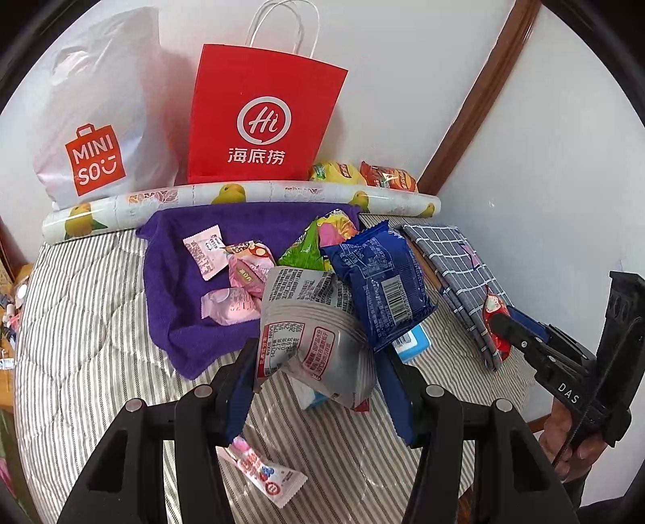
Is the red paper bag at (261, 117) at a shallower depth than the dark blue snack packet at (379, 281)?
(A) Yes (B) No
(B) No
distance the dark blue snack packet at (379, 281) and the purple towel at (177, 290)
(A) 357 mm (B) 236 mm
(B) 236 mm
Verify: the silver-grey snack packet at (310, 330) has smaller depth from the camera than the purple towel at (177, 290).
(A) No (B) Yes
(B) Yes
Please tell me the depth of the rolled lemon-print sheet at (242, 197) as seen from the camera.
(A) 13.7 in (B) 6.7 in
(A) 13.7 in
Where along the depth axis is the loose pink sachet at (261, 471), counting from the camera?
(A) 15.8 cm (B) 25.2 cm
(A) 15.8 cm
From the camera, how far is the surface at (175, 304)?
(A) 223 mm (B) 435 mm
(A) 223 mm
